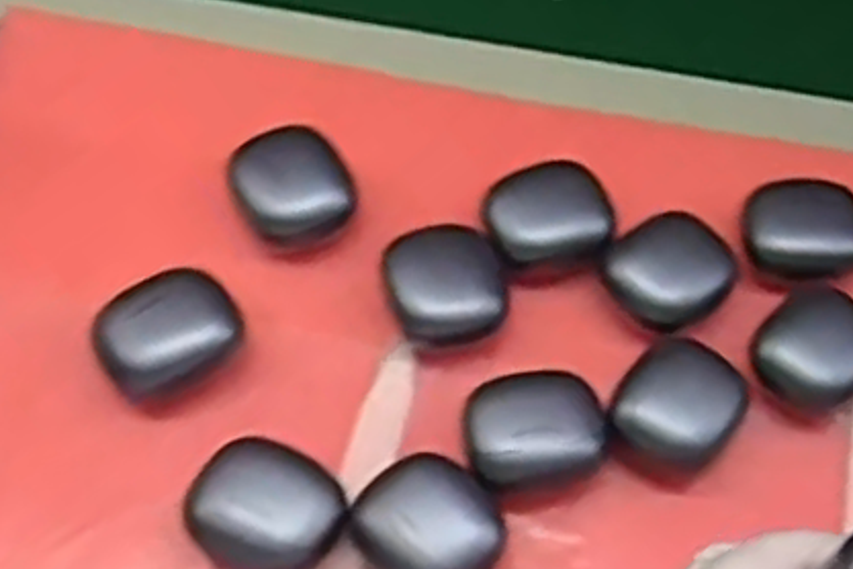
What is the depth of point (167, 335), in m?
0.486
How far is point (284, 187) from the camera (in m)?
0.523
